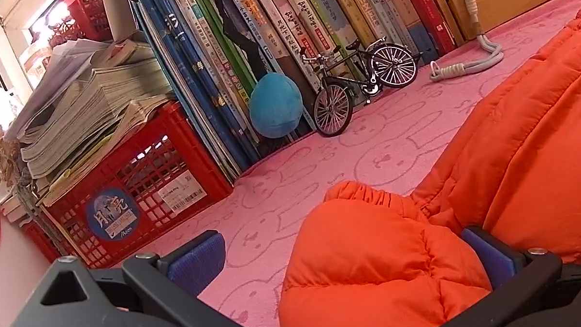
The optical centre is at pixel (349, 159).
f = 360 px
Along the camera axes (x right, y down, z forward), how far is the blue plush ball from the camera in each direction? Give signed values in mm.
(-82, -58, 424)
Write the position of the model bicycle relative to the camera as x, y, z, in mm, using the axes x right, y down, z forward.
(56, -111, 472)
